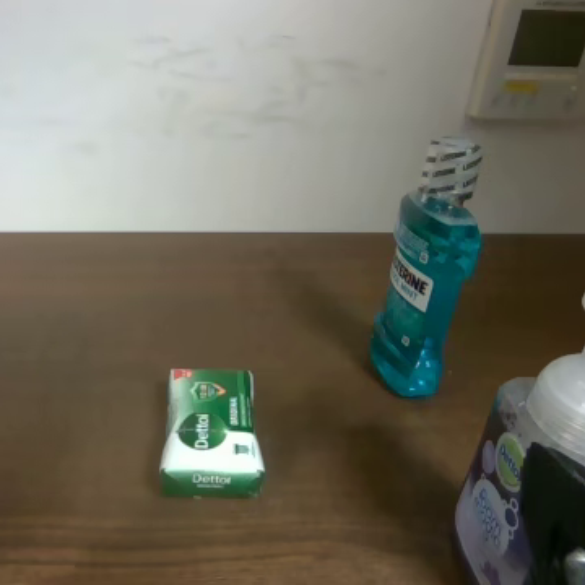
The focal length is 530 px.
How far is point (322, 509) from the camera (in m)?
0.29
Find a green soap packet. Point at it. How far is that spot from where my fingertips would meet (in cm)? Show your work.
Where the fingertips would meet: at (225, 484), depth ~ 9.5 cm
Green soap packet: at (210, 468), depth ~ 28.4 cm
Forward = object depth - fingertip depth = 28.4 - 9.5 = 18.9 cm
Right of the fingertips ~ -0.8 cm
Down from the fingertips ~ 6.1 cm
Straight-line distance = sqrt(forward**2 + right**2 + down**2) = sqrt(18.9**2 + (-0.8)**2 + 6.1**2) = 19.9 cm
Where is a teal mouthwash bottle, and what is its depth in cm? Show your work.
Position in the image: (437, 233)
Edge pixels: (403, 396), (458, 138)
Apparent span = sqrt((458 - 403)**2 + (396 - 138)**2) = 264 px
Physical span ~ 17.7 cm
Depth = focal length * physical span / apparent span = 530 * 17.7 / 264 = 35.5 cm
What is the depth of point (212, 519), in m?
0.28
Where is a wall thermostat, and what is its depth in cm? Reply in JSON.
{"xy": [576, 59], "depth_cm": 56.3}
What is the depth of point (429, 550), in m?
0.27
